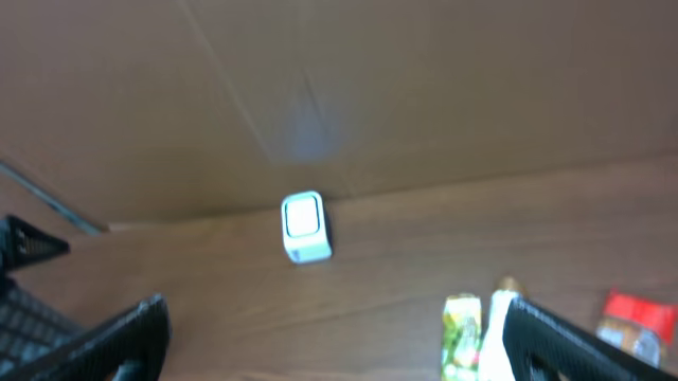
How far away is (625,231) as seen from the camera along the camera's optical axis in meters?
0.59

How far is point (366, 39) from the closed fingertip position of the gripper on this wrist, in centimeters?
52.4

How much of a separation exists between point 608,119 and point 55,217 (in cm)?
139.3

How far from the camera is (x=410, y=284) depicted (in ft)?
2.09

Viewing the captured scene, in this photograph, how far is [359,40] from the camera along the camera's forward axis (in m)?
0.54

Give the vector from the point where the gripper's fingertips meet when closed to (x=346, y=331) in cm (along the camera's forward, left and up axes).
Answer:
(51.6, -2.0, -22.0)

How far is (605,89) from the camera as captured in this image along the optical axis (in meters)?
0.57

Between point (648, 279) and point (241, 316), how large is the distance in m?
0.71

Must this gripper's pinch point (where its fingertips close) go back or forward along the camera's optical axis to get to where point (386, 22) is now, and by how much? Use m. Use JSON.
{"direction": "forward", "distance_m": 0.423}

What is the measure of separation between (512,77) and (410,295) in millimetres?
415

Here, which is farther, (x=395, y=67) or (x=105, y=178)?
(x=105, y=178)

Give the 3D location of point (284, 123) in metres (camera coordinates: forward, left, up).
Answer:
(0.680, 0.102, 0.130)

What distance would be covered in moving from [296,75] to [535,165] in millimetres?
519

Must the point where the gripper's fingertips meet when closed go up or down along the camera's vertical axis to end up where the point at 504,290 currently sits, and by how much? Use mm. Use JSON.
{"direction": "down", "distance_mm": 122}

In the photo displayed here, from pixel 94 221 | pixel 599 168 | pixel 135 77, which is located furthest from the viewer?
pixel 94 221

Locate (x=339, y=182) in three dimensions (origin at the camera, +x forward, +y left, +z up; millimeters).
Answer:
(795, -8, 15)

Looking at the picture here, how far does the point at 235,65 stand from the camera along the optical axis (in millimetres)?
592

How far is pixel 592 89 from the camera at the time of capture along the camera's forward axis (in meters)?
0.57

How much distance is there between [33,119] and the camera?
72.7 cm

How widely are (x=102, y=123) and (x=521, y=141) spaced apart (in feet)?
2.81

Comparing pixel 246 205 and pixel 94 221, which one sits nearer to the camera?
pixel 246 205

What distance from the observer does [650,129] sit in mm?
624

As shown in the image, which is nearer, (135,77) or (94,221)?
(135,77)

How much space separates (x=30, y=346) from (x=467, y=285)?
29.47 inches

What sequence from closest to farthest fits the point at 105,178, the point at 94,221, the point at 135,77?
the point at 135,77 → the point at 105,178 → the point at 94,221

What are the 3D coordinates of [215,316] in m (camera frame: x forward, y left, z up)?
(0.709, 0.249, -0.265)

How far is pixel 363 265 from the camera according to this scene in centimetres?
69.1
